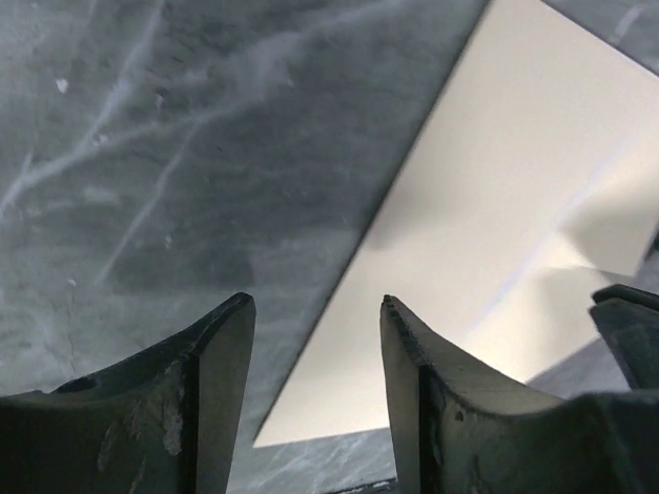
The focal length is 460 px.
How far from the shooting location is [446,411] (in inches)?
2.50

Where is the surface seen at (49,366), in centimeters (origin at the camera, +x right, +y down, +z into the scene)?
(-9.2, 3.9, 14.8)

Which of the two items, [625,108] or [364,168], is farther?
[625,108]

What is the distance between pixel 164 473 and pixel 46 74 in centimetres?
8.5

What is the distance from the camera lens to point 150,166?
11.9 centimetres

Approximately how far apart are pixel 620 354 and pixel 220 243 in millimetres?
168

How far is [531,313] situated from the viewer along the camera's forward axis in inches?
9.69

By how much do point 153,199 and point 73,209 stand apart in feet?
0.066

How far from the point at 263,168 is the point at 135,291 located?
5.7cm

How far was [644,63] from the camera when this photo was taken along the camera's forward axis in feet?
0.538

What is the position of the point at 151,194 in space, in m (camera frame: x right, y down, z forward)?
(-0.048, -0.014, 0.124)

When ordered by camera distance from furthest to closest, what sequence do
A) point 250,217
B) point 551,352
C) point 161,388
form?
point 551,352 > point 250,217 > point 161,388

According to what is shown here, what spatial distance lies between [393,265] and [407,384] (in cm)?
8.9

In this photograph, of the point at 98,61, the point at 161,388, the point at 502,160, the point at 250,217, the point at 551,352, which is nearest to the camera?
the point at 161,388

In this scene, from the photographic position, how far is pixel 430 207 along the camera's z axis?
16.7 cm

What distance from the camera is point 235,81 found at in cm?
11.3

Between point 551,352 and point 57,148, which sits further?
point 551,352

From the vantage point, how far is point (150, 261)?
0.137 metres

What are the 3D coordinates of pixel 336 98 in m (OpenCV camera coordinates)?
(0.002, -0.041, 0.127)

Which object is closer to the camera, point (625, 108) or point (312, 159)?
point (312, 159)

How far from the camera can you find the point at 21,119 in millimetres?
101

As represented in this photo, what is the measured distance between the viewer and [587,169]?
187mm

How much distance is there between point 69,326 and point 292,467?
174mm
